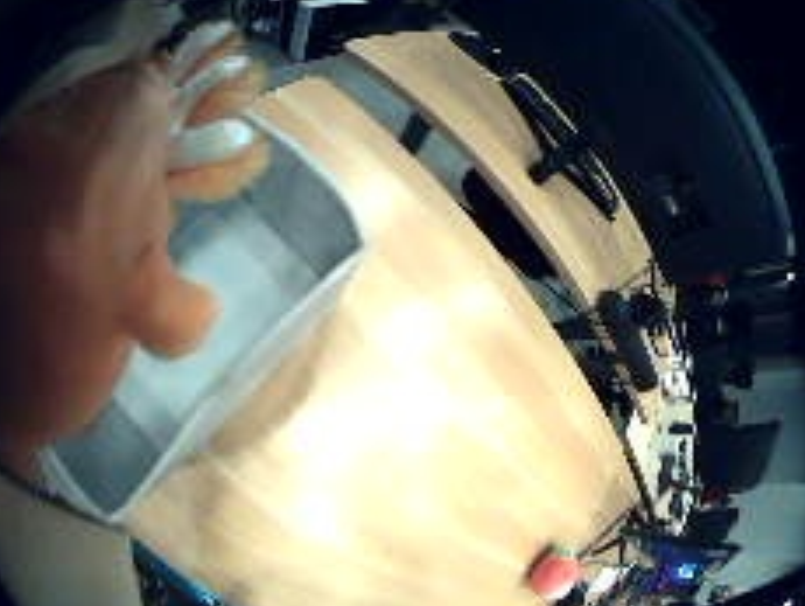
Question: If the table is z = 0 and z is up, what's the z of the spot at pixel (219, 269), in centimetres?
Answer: Roughly 1.8 centimeters

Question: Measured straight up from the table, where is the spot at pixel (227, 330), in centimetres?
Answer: Roughly 1.8 centimeters

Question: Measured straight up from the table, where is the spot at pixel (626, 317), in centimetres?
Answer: Roughly 11.9 centimeters

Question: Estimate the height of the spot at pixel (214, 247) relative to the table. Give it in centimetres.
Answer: Roughly 1.7 centimeters

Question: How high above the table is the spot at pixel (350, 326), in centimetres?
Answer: Roughly 0.0 centimeters

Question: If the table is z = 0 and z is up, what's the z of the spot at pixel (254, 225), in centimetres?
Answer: Roughly 1.7 centimeters

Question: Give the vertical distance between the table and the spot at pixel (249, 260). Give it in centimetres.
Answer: Roughly 1.8 centimeters

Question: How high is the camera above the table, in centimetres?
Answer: Roughly 34.8 centimeters

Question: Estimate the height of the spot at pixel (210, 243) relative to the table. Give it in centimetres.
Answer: Roughly 1.8 centimeters

